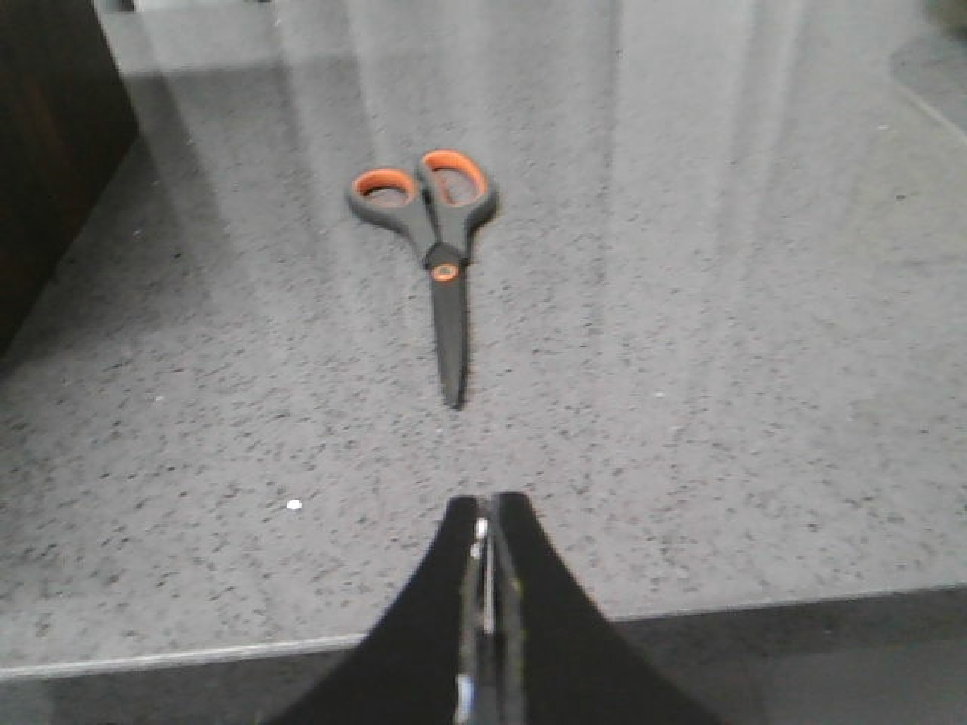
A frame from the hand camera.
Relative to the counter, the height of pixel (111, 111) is 3 cm.
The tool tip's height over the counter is 11 cm.
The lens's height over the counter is 21 cm.
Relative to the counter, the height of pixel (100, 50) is 6 cm.
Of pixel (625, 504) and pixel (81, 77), pixel (81, 77) is higher.
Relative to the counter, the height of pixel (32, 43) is 9 cm.
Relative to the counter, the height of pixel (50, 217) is 2 cm.
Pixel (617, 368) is 0 cm above the counter.
